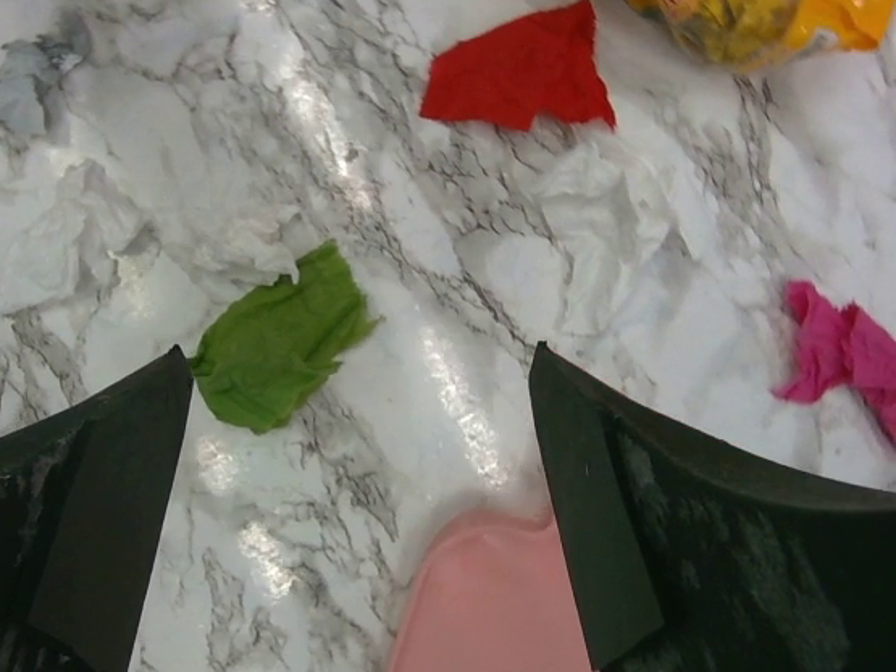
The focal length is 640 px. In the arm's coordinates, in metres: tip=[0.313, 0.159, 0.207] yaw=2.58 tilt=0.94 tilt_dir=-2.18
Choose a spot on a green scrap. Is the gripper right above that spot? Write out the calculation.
Green scrap: at (273, 348)
Where the gripper would land: (347, 347)
Gap right in the picture ≈ -0.039 m
Gap up in the picture ≈ 0.000 m
Picture right, in the arm's axes = (cos(yaw), sin(yaw)) = (cos(2.58), sin(2.58)) = (-0.846, 0.533)
Picture up, in the arm's axes = (-sin(yaw), cos(yaw)) = (-0.533, -0.846)
Move = gap right × picture right + gap up × picture up = -0.039 × (-0.846, 0.533) + 0.000 × (-0.533, -0.846) = (0.033, -0.021) m
Goal = tip + move = (0.313, 0.159) + (0.033, -0.021) = (0.346, 0.138) m
Distance to move = √(0.033² + (-0.021)²) = 0.039 m
Lined up (within 0.02 m)? 0.039 ≥ 0.02, so no
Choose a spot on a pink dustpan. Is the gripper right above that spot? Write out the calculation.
Pink dustpan: at (493, 608)
Where the gripper would land: (347, 347)
Gap right in the picture ≈ 0.077 m
Gap up in the picture ≈ -0.141 m
Picture right, in the arm's axes = (cos(yaw), sin(yaw)) = (cos(2.58), sin(2.58)) = (-0.846, 0.533)
Picture up, in the arm's axes = (-sin(yaw), cos(yaw)) = (-0.533, -0.846)
Move = gap right × picture right + gap up × picture up = 0.077 × (-0.846, 0.533) + (-0.141) × (-0.533, -0.846) = (0.010, 0.160) m
Goal = tip + move = (0.313, 0.159) + (0.010, 0.160) = (0.323, 0.319) m
Distance to move = √(0.010² + 0.160²) = 0.160 m
Lined up (within 0.02 m)? 0.160 ≥ 0.02, so no
